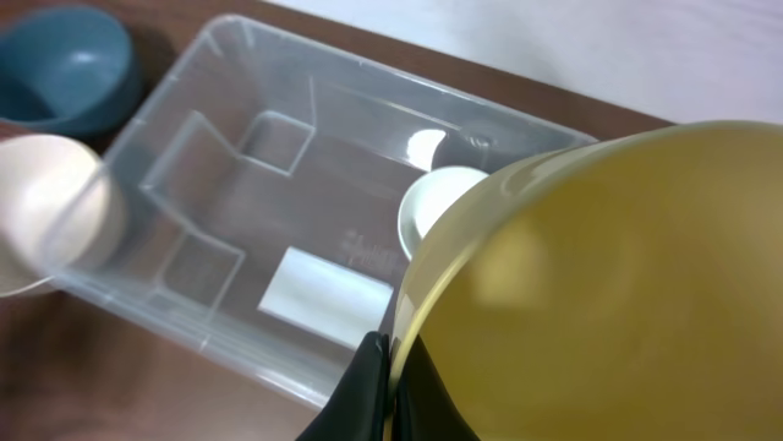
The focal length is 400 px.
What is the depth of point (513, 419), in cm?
13.5
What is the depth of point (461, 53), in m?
0.52
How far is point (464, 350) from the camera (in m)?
0.13
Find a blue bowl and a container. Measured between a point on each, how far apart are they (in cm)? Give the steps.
Blue bowl: at (69, 67), depth ≈ 49.8 cm
Container: at (275, 146), depth ≈ 47.7 cm
Difference in the image plane ≈ 28.8 cm
Depth difference = 49.8 - 47.7 = 2.1 cm
Total distance = sqrt(difference in the image plane^2 + depth difference^2) = sqrt(28.8^2 + 2.1^2) = 28.9 cm
